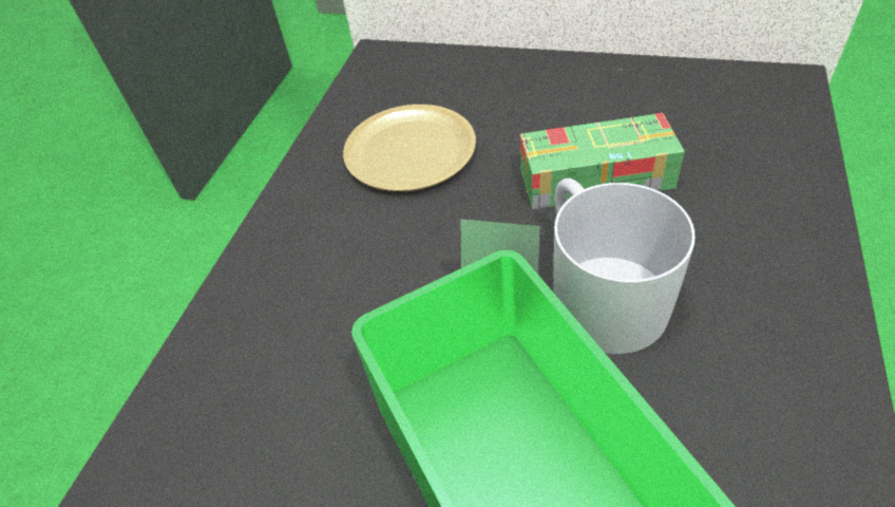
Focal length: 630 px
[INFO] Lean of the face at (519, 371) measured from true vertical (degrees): 90°
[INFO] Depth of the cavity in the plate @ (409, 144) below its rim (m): 0.01m
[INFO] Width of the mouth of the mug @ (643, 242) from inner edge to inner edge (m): 0.09m
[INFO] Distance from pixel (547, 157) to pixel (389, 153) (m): 0.17m
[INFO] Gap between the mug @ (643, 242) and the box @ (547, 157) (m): 0.03m
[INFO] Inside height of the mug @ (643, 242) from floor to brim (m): 0.08m
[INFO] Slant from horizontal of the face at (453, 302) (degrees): 90°
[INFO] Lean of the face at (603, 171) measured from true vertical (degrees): 0°
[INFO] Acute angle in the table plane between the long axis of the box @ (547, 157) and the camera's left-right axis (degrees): 6°
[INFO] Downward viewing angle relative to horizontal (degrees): 48°
